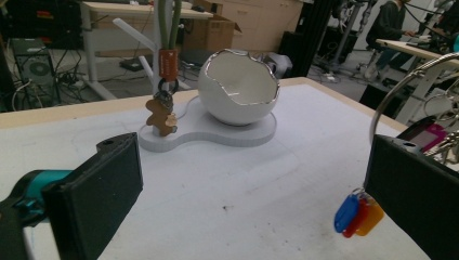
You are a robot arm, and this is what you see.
Exceeds 90 mm in width: the white eggshell-shaped bowl at (238,83)?
yep
